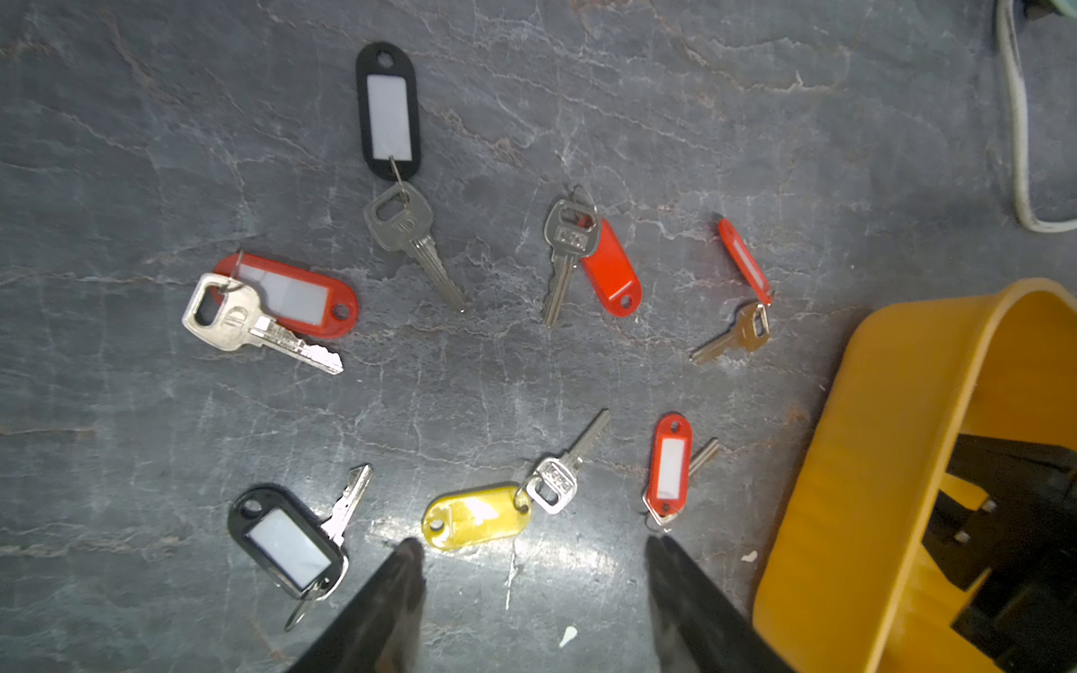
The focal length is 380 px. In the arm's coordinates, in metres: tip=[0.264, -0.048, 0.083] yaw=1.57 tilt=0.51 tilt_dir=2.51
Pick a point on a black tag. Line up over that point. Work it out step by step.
Black tag: pixel (383, 61)
Going straight down, the gripper lands at: (480, 447)
Offset right in the image ≈ -0.037 m
Offset up in the image ≈ 0.149 m
Image right, in the arm's axes = (cos(yaw), sin(yaw)) = (cos(1.57), sin(1.57)) = (0.001, 1.000)
Image up, in the arm's axes = (-sin(yaw), cos(yaw)) = (-1.000, 0.001)
Move = offset right * image right + offset up * image up = -0.037 * (0.001, 1.000) + 0.149 * (-1.000, 0.001) = (-0.149, -0.037) m
Target = tip + move = (0.264, -0.048) + (-0.149, -0.037) = (0.115, -0.085) m
Distance to move = sqrt((-0.149)^2 + (-0.037)^2) = 0.154 m
Already lined up (within 0.02 m)? 0.154 >= 0.02, so no
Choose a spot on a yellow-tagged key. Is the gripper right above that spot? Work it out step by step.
Yellow-tagged key: pixel (473, 517)
Going straight down, the gripper lands at: (480, 447)
Offset right in the image ≈ -0.004 m
Offset up in the image ≈ -0.029 m
Image right, in the arm's axes = (cos(yaw), sin(yaw)) = (cos(1.57), sin(1.57)) = (0.001, 1.000)
Image up, in the arm's axes = (-sin(yaw), cos(yaw)) = (-1.000, 0.001)
Move = offset right * image right + offset up * image up = -0.004 * (0.001, 1.000) + (-0.029) * (-1.000, 0.001) = (0.029, -0.004) m
Target = tip + move = (0.264, -0.048) + (0.029, -0.004) = (0.293, -0.052) m
Distance to move = sqrt(0.029^2 + (-0.004)^2) = 0.029 m
Lined up (within 0.02 m)? 0.029 >= 0.02, so no
